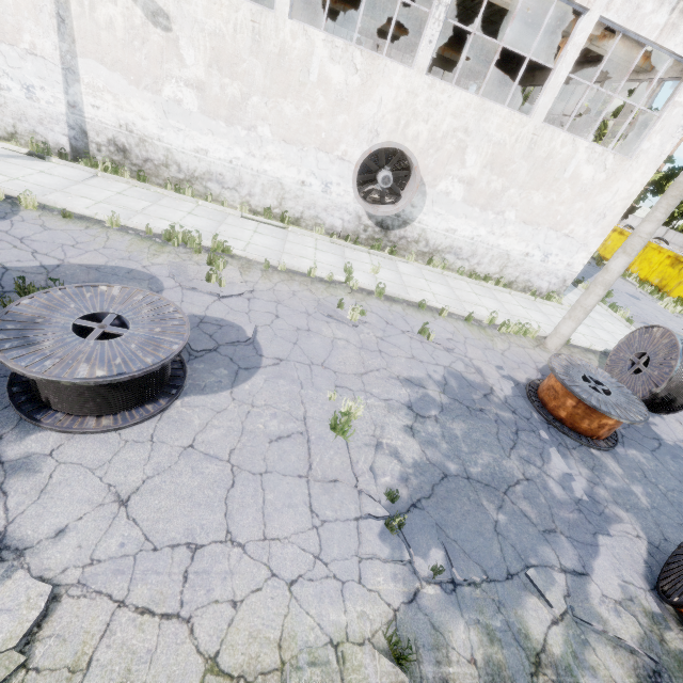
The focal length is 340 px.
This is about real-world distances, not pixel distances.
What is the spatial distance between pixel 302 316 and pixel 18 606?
5.90m

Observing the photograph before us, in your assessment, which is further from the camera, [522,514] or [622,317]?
[622,317]

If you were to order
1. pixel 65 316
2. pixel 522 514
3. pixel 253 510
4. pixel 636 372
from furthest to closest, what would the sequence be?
1. pixel 636 372
2. pixel 522 514
3. pixel 65 316
4. pixel 253 510

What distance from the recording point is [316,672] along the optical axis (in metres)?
3.03

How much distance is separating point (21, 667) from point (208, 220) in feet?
33.4

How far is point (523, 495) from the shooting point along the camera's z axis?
5434mm

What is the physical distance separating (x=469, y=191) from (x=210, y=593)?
13.0m

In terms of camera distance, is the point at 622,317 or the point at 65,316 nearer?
the point at 65,316

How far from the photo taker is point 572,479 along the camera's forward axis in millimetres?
6078

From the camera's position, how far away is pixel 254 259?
9242 mm

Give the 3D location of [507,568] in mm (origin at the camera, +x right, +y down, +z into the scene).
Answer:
(2128, 2908, 4379)

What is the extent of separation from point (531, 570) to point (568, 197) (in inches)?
497

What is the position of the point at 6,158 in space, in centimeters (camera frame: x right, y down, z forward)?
(-950, -520, 970)

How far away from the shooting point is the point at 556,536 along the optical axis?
5.00 metres

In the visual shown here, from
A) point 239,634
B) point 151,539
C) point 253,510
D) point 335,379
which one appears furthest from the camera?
point 335,379

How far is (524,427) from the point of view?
6.88 m

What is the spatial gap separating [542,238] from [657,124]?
4499 millimetres

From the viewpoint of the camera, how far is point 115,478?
3.84 metres

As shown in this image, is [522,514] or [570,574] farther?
[522,514]

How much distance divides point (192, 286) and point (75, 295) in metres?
2.61

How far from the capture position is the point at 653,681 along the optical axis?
151 inches

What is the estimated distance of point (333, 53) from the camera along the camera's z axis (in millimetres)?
9711

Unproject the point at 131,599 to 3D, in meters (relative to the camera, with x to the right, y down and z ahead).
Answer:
(-1.89, 2.32, 3.07)
